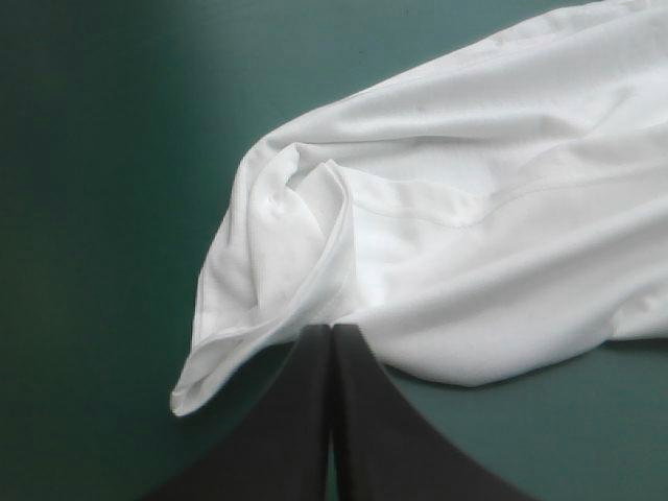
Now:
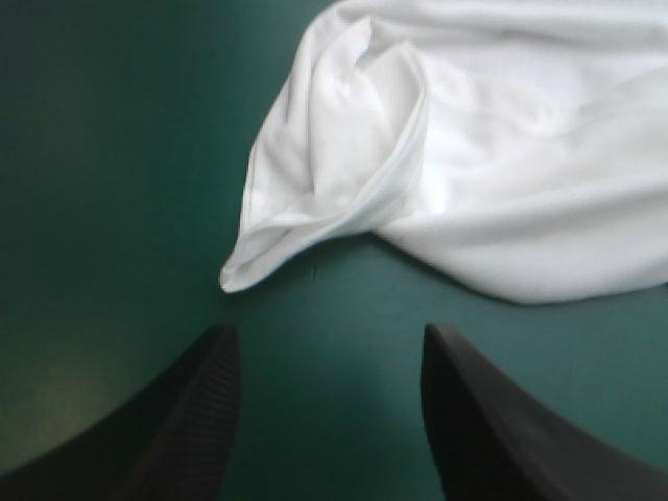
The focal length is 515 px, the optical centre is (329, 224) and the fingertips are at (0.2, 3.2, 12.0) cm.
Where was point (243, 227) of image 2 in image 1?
[193, 347]
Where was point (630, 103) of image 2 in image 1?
[530, 185]
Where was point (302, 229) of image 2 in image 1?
[245, 338]
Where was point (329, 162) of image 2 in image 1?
[269, 273]
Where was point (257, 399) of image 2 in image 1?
out of view
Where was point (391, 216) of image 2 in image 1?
[331, 316]
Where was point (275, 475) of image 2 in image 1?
out of view
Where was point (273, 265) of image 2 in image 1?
[221, 380]
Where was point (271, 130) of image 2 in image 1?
[215, 253]
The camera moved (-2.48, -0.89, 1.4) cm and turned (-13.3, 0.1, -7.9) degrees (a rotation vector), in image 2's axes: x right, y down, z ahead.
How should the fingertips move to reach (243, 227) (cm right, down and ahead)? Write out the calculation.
Match in image 1: (193, 347)
Lens distortion: small
With the camera's turn undone = (193, 347) rotated by (13.3, -0.1, 7.9) degrees = (188, 206)
Shift in x = 188 - 243 = -55 px
Pixels from centre = 188 - 329 = -141 px
Depth = (focal length × move right - pixels from centre × move ahead) / shift = (515 × (-2.48) - (-141) × 1.4) / (-55) = (-1277.2 - (-197.4)) / (-55) = -1079.8 / (-55) = 19.6 cm
Right of the camera = (x - centre x) × depth / focal length = (243 - 329) × 19.6 / 515 = -3.3 cm
Down from the camera = (y - centre y) × depth / focal length = (227 - 224) × 19.6 / 515 = 0.1 cm
From the fingertips = (right, down, depth) - fingertips = (-3.3, 0.1, 19.6) - (0.2, 3.2, 12.0) = (-3.5, -3.1, 7.6) cm
If I closed now, would that point be between the fingertips? no
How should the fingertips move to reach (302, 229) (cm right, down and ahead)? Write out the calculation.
Match in image 1: (245, 338)
Lens distortion: small
With the camera's turn undone = (245, 338) rotated by (13.3, -0.1, 7.9) degrees = (239, 205)
Shift in x = 239 - 302 = -63 px
Pixels from centre = 239 - 329 = -90 px
Depth = (focal length × move right - pixels from centre × move ahead) / shift = (515 × (-2.48) - (-90) × 1.4) / (-63) = (-1277.2 - (-126)) / (-63) = -1151.2 / (-63) = 18.3 cm
Right of the camera = (x - centre x) × depth / focal length = (302 - 329) × 18.3 / 515 = -1.0 cm
Down from the camera = (y - centre y) × depth / focal length = (229 - 224) × 18.3 / 515 = 0.2 cm
From the fingertips = (right, down, depth) - fingertips = (-1.0, 0.2, 18.3) - (0.2, 3.2, 12.0) = (-1.2, -3.0, 6.3) cm
If I closed now, would that point be between the fingertips? no
